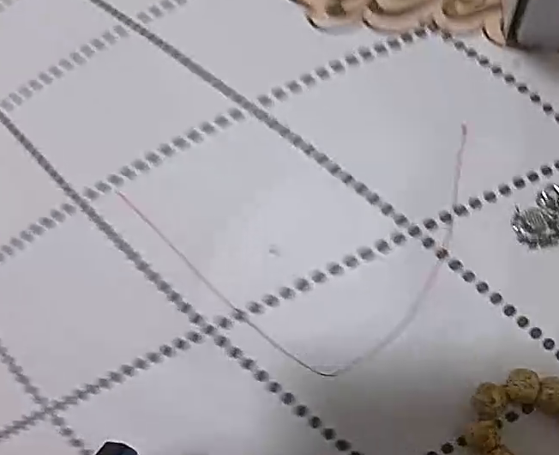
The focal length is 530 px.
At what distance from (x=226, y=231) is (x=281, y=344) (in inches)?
1.42

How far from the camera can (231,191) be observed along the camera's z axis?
0.15 metres

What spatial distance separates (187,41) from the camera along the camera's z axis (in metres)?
0.17

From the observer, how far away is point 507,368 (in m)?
0.13

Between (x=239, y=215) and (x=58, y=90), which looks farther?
(x=58, y=90)

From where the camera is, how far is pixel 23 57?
18.8 cm

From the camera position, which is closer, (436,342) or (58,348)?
(436,342)

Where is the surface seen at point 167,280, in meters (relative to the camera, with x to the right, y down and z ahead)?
(-0.033, 0.015, 0.152)

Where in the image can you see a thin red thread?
[432, 277]

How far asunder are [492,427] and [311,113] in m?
0.10

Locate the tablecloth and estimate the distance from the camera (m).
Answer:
(224, 139), 0.159 m

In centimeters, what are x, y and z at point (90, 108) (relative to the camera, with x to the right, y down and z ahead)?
(-6.7, -4.2, 17.3)

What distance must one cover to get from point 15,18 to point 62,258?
0.381 ft

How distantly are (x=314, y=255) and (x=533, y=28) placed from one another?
9.6 cm

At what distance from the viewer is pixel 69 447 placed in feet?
0.48

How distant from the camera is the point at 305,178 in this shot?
0.15m

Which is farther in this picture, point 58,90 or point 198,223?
point 58,90

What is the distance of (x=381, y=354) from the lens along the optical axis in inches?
5.30

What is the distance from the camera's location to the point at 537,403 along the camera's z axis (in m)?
0.12
